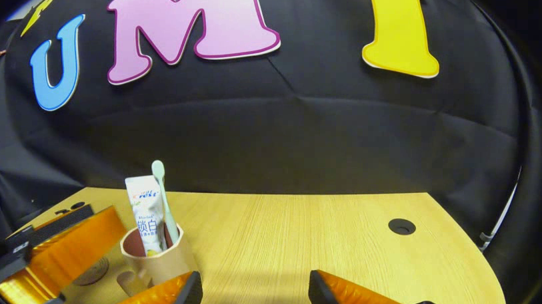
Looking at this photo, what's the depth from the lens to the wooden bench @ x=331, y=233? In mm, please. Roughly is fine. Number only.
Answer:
325
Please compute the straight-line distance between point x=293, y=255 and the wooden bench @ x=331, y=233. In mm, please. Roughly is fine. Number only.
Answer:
84
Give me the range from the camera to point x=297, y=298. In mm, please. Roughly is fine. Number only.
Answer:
196
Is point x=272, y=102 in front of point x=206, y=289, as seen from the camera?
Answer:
no
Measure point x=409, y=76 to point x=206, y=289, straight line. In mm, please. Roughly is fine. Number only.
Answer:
524
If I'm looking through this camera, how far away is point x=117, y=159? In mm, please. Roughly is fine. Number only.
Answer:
480
